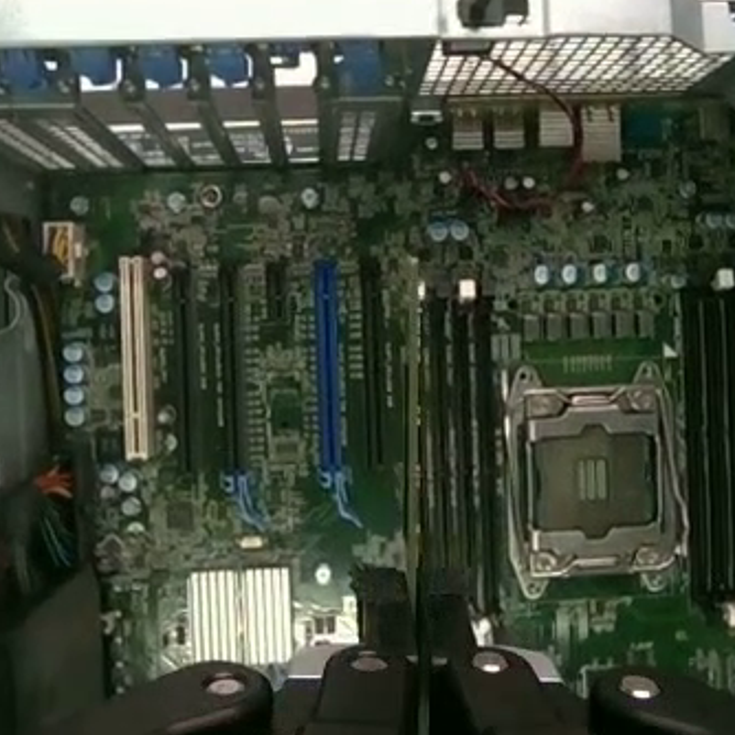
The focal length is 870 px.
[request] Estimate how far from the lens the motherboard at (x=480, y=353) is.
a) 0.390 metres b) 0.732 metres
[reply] a) 0.390 metres
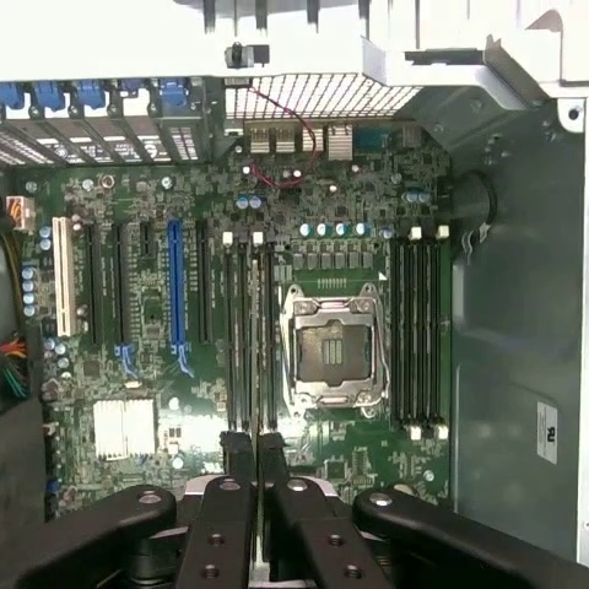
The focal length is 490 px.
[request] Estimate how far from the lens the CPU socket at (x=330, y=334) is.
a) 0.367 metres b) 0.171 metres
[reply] a) 0.367 metres
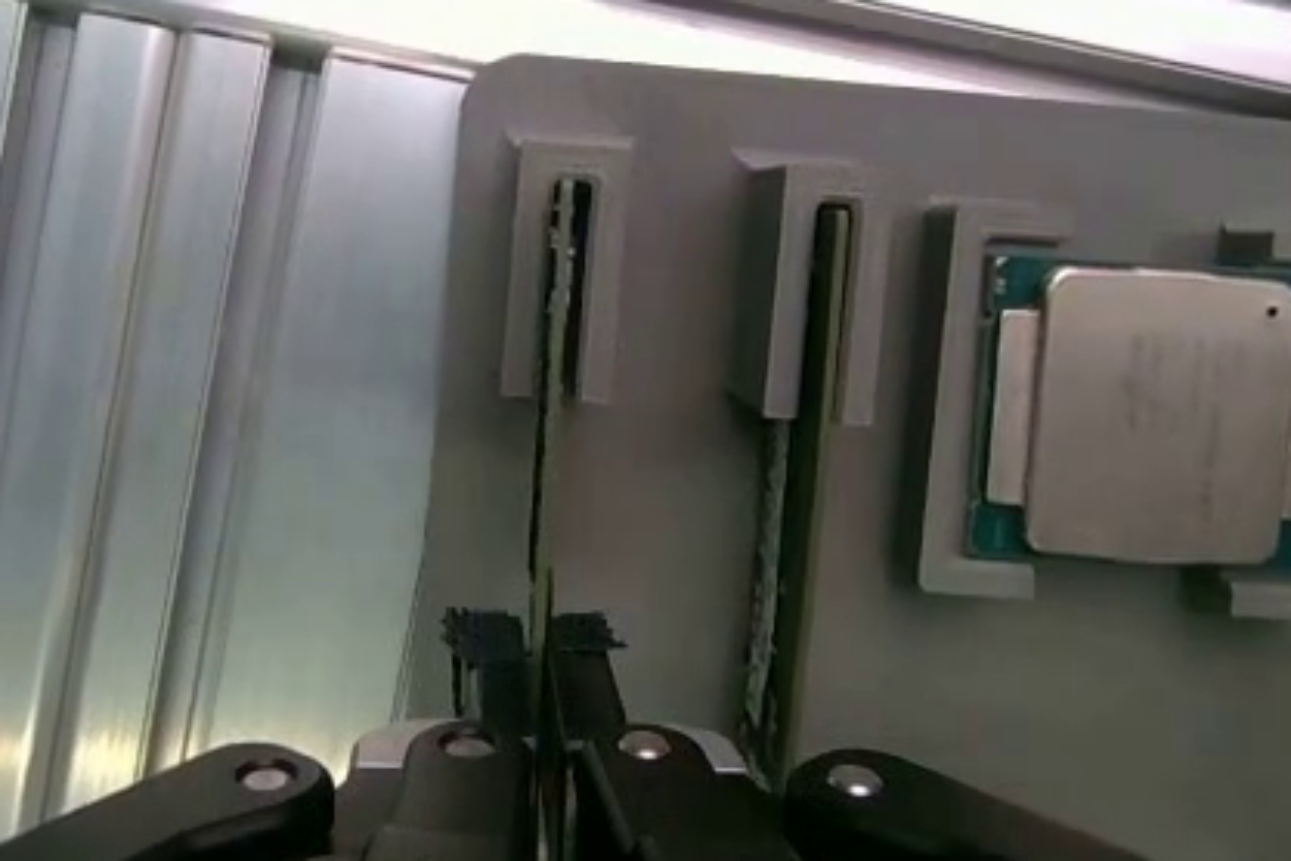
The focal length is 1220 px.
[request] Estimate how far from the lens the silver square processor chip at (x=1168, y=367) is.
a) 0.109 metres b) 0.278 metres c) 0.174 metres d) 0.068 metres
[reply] c) 0.174 metres
